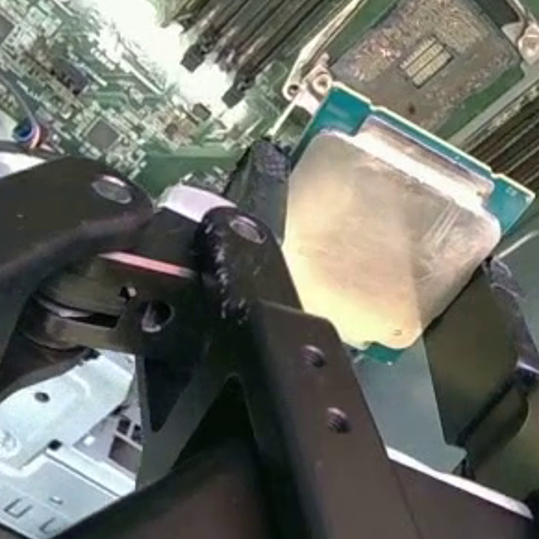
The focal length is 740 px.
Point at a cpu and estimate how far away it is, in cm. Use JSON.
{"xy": [384, 234], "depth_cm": 14.3}
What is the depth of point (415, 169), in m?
0.136
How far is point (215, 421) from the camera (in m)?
0.092
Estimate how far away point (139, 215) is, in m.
0.103
